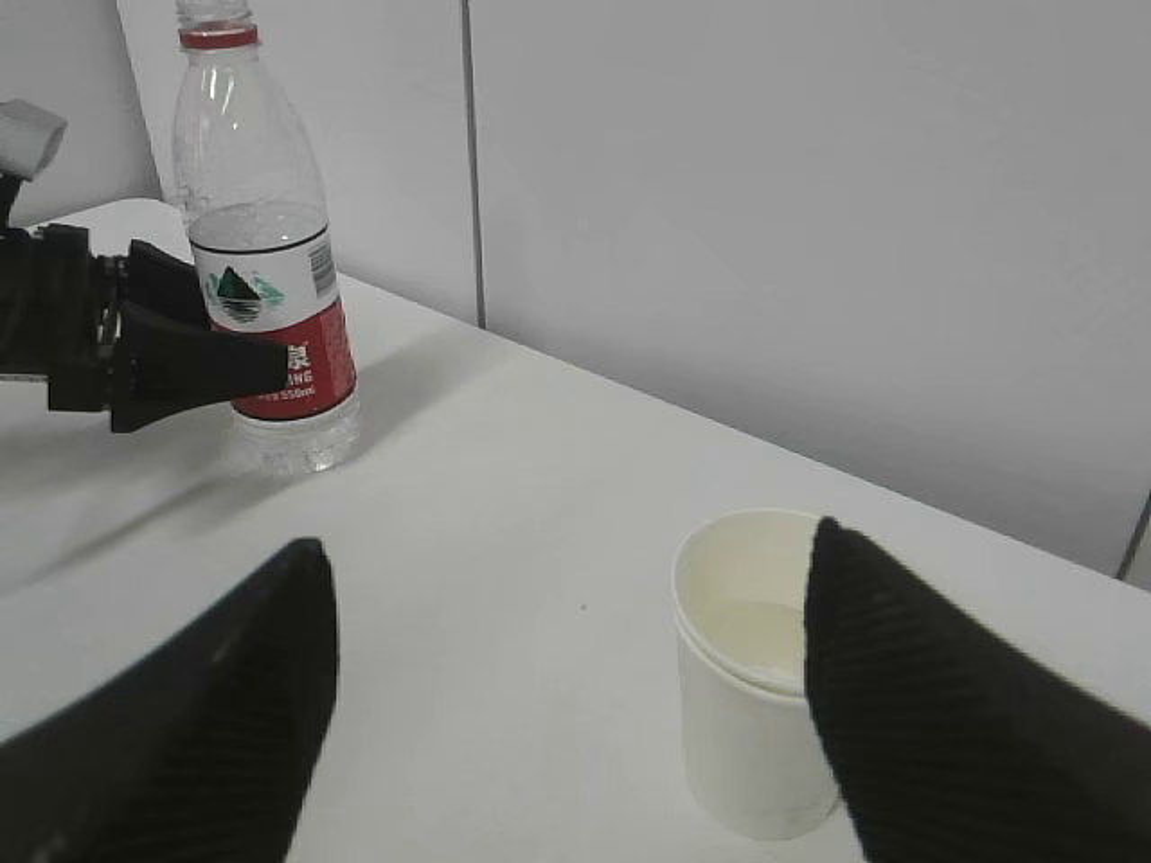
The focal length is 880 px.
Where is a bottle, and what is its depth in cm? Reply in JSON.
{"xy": [249, 187], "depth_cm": 39.7}
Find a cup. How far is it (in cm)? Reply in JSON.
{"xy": [752, 754], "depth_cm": 26.6}
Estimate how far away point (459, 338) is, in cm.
59.6
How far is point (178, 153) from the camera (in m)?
0.396
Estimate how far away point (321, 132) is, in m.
0.646
